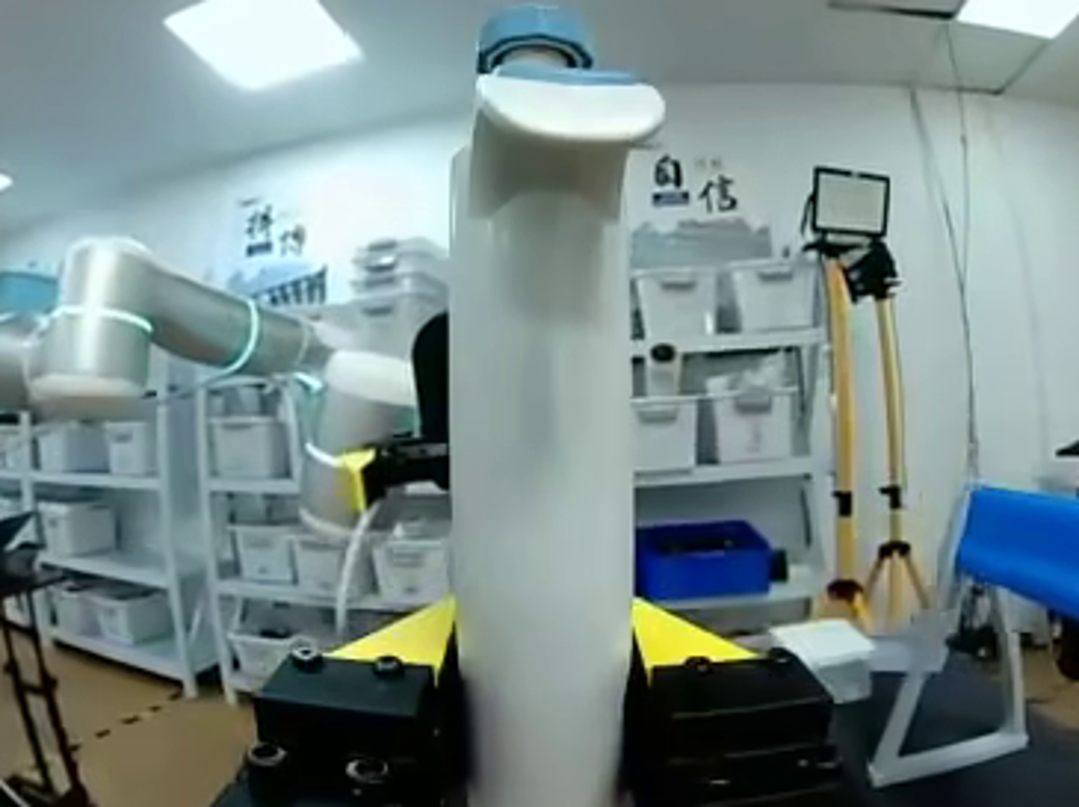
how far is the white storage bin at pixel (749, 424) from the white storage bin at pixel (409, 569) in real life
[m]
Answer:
1.194
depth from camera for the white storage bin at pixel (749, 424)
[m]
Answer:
1.909
